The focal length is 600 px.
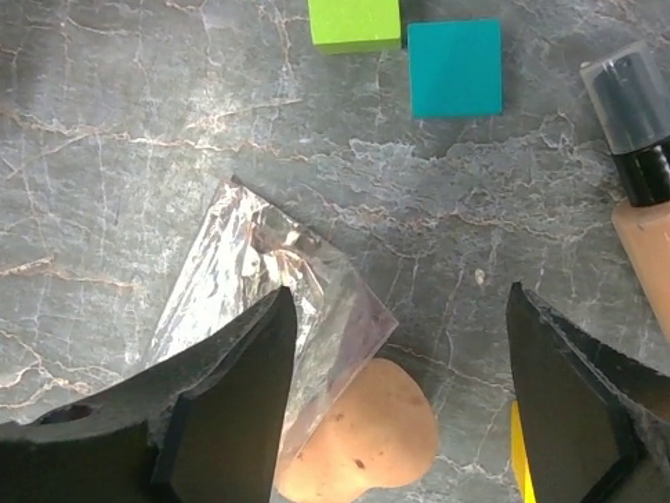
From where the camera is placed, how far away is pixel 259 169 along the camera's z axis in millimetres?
193

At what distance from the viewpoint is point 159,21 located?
187 mm

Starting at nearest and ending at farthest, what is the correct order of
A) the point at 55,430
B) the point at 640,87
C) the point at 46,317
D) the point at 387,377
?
1. the point at 55,430
2. the point at 640,87
3. the point at 387,377
4. the point at 46,317

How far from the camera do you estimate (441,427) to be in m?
0.205

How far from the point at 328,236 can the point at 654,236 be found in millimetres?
98

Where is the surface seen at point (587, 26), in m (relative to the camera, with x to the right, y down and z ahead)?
(0.077, -0.069, 0.173)

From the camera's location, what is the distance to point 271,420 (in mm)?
125

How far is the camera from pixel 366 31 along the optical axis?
15.8 centimetres

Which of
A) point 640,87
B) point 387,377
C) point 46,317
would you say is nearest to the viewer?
point 640,87

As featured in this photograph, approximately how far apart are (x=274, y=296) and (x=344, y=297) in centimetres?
4.7

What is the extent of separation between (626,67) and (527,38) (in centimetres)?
3.6

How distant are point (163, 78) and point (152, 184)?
3.3 cm

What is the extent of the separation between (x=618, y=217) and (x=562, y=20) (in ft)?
0.206

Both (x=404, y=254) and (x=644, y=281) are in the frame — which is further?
(x=404, y=254)

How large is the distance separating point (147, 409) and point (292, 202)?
0.121 m

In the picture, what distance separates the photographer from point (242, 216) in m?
0.189

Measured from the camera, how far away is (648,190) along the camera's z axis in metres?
0.156

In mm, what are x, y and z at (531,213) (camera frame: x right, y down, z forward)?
(63, -12, 186)

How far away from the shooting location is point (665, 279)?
0.158 metres

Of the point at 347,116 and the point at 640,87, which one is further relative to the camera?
the point at 347,116

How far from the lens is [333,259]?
187 millimetres

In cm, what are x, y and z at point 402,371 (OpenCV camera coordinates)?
(2.2, 3.8, 18.9)

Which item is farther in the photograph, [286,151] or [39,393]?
[39,393]
